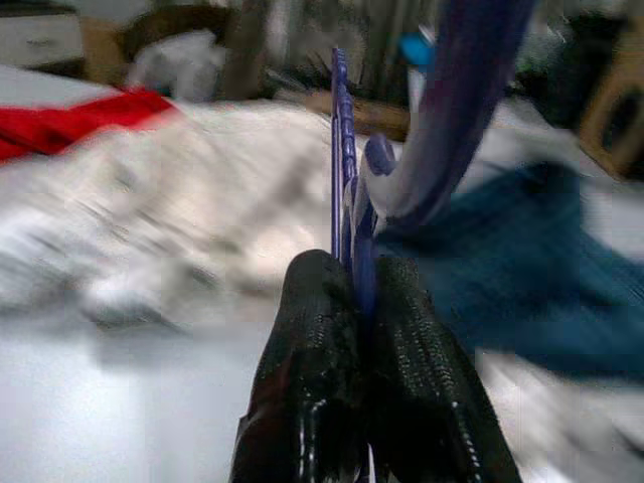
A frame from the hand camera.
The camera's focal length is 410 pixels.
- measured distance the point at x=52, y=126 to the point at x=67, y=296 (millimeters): 279
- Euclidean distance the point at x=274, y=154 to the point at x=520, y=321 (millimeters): 234
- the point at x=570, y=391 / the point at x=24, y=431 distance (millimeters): 311
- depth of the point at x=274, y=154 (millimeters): 362
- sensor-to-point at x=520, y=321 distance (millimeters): 259
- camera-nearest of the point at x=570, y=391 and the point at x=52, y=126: point at x=570, y=391
